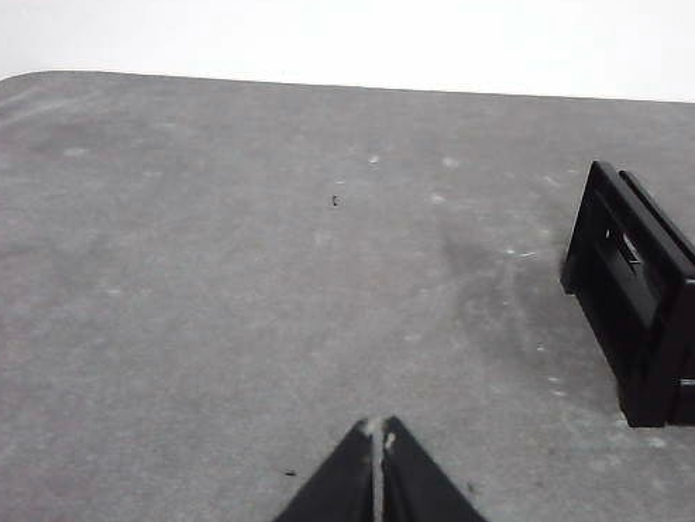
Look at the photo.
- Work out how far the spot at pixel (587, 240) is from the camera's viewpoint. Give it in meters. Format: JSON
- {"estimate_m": 0.350}
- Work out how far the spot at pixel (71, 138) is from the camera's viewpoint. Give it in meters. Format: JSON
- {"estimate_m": 0.548}
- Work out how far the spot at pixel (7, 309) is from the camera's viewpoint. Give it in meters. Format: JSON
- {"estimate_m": 0.343}
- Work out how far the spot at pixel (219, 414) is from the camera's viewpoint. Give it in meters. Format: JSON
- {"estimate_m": 0.282}
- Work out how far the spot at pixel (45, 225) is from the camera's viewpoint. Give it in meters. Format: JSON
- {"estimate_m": 0.422}
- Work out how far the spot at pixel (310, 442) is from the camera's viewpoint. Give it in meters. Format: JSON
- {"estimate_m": 0.269}
